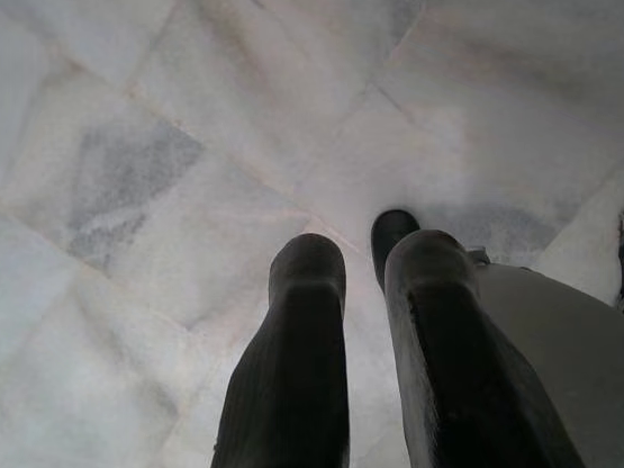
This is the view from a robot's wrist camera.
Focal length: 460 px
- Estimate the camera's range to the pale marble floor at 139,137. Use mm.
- 617 mm.
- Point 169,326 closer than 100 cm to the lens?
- Yes.
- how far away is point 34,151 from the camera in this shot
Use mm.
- 641 mm.
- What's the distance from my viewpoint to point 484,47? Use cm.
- 54.5 cm.
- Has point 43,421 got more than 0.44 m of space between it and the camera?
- Yes.
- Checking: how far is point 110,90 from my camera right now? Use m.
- 0.614 m.
